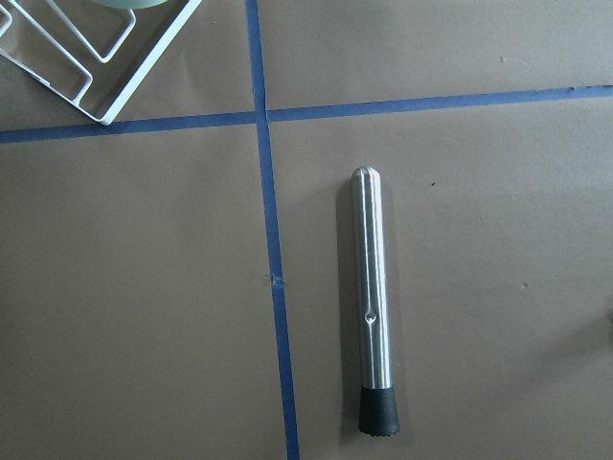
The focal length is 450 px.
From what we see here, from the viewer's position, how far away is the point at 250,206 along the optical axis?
360 millimetres

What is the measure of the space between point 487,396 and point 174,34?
39.0cm

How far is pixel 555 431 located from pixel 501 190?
0.209 m

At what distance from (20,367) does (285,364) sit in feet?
0.679

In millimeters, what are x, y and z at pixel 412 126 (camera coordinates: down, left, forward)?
(-87, -87, 369)

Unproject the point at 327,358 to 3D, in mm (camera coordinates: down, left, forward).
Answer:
(103, -16, 362)

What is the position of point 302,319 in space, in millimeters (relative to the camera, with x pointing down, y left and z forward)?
(71, 4, 361)

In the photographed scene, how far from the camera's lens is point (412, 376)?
1.202ft

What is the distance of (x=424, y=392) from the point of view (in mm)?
367

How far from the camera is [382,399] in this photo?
13.41 inches

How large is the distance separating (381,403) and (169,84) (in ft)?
0.986

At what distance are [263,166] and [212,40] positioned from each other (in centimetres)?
10.9

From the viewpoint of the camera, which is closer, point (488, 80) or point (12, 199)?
point (12, 199)

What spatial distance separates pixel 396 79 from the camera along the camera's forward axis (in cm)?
36.9

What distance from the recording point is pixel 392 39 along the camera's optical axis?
36.9 centimetres

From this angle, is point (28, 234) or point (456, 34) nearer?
point (28, 234)

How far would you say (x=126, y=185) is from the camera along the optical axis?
35.4 cm

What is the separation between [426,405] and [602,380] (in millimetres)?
154

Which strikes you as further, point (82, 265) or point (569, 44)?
point (569, 44)

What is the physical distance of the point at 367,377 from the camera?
34.7 centimetres

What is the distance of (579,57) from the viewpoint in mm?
378
